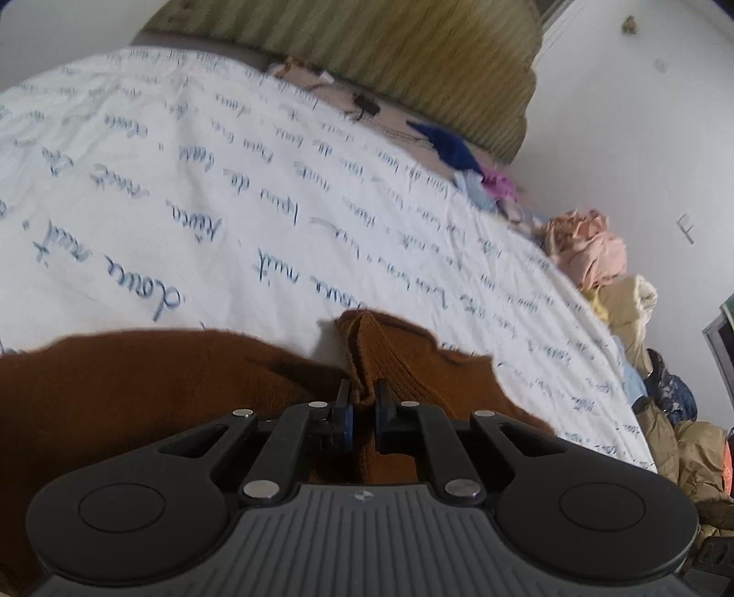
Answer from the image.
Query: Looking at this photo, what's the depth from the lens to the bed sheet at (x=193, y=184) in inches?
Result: 8.3
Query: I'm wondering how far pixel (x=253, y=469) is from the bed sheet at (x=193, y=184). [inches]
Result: 8.4
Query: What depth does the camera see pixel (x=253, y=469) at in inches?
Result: 2.5
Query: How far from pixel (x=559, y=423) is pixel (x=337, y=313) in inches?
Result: 10.9
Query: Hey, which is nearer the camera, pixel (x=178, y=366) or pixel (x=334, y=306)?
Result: pixel (x=178, y=366)
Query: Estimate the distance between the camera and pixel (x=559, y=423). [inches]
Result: 12.1
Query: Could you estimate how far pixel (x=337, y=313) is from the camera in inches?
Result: 8.9
